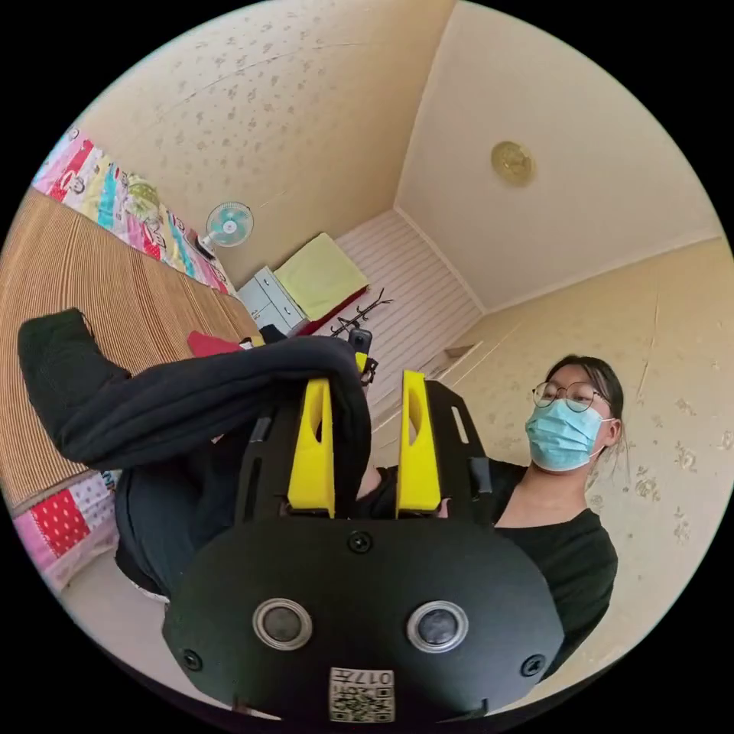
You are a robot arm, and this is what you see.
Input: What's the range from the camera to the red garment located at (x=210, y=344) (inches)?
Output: 28.1 in from the camera.
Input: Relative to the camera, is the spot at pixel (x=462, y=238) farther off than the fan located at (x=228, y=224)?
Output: Yes.
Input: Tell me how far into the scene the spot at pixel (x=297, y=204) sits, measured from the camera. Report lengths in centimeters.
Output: 195.1 cm or so.
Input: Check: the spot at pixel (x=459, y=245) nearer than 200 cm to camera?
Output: No.
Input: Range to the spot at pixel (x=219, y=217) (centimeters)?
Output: Somewhere near 118.1 cm.
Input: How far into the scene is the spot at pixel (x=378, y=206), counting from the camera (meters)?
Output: I'd estimate 2.895 m.
